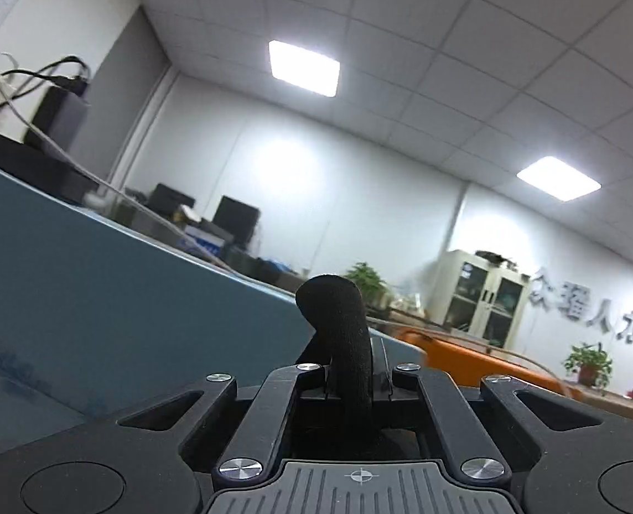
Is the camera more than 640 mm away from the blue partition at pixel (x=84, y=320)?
No

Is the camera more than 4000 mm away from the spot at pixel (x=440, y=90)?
No

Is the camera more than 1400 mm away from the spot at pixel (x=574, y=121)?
Yes

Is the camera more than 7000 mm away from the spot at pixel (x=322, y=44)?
No

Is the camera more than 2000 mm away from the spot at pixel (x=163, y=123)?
Yes

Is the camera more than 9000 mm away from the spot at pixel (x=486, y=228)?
No

